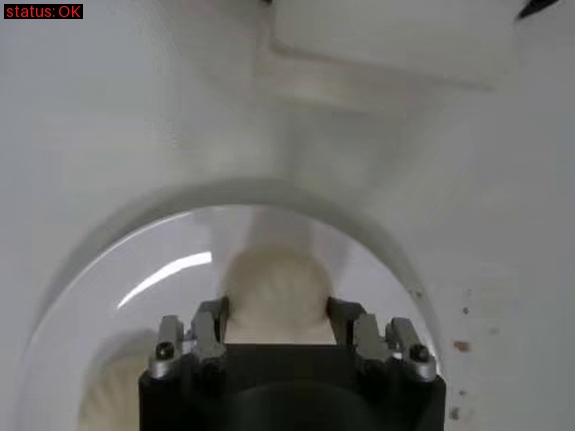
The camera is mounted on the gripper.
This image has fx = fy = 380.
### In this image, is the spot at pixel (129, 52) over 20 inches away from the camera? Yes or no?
no

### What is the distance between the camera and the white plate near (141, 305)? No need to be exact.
That's 11 inches.

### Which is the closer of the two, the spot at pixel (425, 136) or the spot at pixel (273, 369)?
The spot at pixel (273, 369) is the nearer one.

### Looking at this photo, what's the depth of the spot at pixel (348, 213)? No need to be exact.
Approximately 13 inches.

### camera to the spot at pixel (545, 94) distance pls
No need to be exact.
Maybe 14 inches.

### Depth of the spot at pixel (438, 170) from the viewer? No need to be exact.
Approximately 13 inches.

